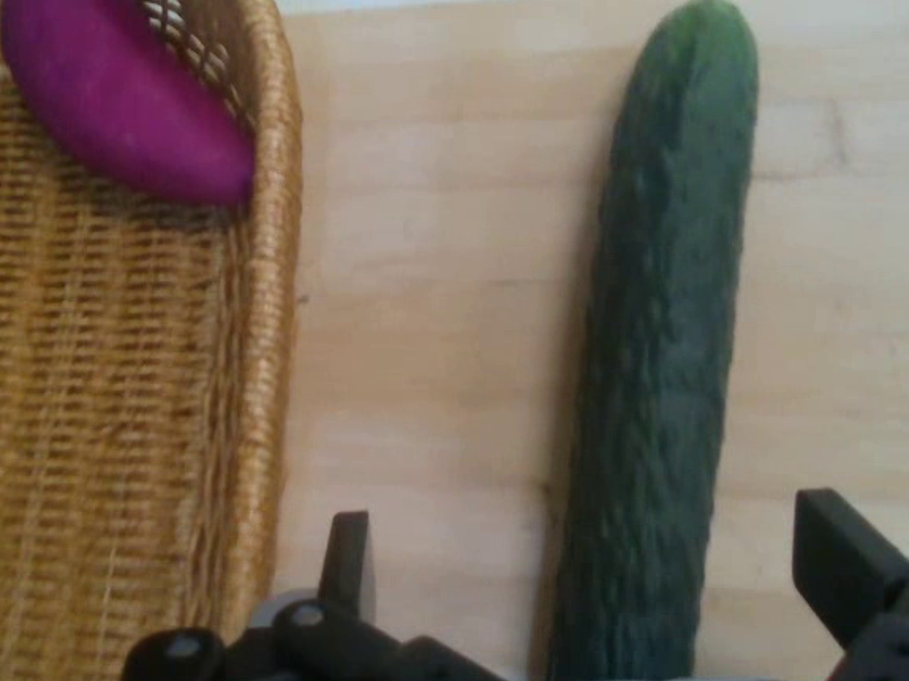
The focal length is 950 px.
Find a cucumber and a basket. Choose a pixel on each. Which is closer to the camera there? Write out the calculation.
Cucumber: at (672, 308), depth ~ 24.4 cm
Basket: at (57, 470), depth ~ 29.8 cm
Depths: 24.4 < 29.8
Answer: cucumber
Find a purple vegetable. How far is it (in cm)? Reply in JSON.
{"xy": [120, 95], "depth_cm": 29.1}
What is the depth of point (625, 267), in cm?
25.3
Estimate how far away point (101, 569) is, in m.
0.29
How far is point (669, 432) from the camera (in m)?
0.24
